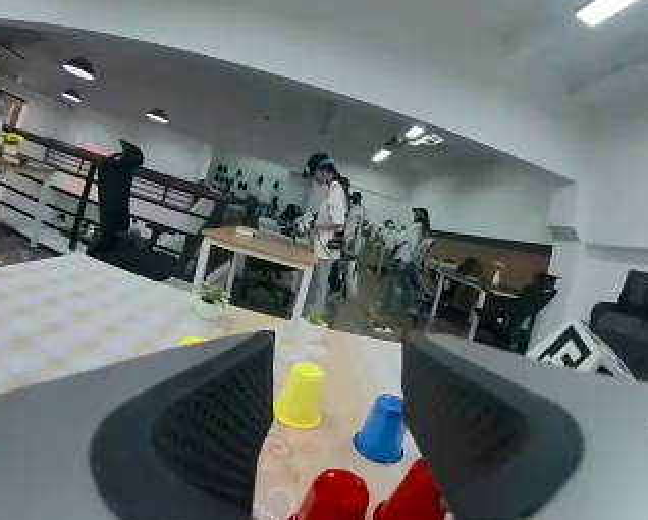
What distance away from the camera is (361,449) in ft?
1.352

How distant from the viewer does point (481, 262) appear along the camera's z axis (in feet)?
15.053

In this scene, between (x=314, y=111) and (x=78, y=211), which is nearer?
(x=78, y=211)

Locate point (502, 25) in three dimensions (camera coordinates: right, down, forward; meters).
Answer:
(1.854, -2.326, 2.265)

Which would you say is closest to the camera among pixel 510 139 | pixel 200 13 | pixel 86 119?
pixel 200 13

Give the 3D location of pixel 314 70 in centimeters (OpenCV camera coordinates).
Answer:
(-9.6, -164.5, 235.1)

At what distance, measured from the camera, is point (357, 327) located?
3420 mm

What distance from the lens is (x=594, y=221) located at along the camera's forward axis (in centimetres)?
259.9

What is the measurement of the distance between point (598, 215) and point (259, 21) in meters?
3.952

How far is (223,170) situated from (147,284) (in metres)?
4.832

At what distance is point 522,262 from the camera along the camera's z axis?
12.253ft

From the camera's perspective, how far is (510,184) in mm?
4145

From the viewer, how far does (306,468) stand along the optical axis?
365 mm

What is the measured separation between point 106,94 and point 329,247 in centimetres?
509.8

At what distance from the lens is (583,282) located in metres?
2.743

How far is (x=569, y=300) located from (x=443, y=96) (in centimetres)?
251.2

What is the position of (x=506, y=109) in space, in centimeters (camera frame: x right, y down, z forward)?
(186.4, -146.0, 255.7)

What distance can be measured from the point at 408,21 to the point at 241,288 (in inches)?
132.77

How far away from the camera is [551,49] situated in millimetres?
2261

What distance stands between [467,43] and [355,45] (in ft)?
4.026

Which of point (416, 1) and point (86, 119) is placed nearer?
point (416, 1)

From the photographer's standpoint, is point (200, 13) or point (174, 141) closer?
point (200, 13)

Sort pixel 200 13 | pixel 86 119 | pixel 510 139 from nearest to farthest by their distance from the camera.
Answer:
pixel 200 13 < pixel 510 139 < pixel 86 119
